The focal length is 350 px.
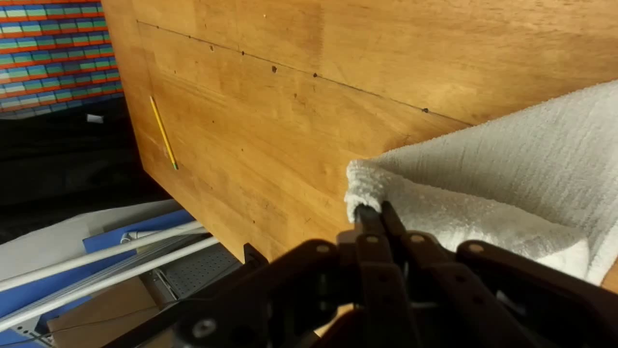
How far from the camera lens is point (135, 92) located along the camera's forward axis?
897mm

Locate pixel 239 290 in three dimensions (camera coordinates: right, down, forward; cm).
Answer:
(-2.0, 3.2, 9.8)

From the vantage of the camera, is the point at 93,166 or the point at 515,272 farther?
the point at 93,166

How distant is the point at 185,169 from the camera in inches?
32.51

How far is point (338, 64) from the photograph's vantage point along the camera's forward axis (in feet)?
1.245

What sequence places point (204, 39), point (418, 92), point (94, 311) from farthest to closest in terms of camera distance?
1. point (94, 311)
2. point (204, 39)
3. point (418, 92)

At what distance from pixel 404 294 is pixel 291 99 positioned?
390 mm

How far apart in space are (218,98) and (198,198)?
32.4 cm

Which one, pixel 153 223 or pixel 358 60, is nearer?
pixel 358 60

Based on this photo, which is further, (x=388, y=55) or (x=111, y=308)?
(x=111, y=308)

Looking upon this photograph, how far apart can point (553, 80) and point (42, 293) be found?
1516 millimetres

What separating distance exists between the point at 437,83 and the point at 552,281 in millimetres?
237

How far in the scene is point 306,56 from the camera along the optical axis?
1.348 ft

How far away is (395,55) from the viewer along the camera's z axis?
1.077 feet

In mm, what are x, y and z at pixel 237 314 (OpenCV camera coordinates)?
(-18, 35, 89)

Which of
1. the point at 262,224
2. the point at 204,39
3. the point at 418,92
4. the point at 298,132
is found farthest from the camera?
the point at 262,224

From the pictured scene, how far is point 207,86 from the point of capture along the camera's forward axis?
60.7 centimetres

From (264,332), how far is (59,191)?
3.842 ft

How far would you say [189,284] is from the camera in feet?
4.279

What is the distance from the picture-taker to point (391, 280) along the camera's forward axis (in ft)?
0.317

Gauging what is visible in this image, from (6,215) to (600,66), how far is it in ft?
4.064

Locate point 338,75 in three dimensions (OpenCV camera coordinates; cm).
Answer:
(3.0, -10.9, 38.5)

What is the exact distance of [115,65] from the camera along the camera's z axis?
1.031 metres
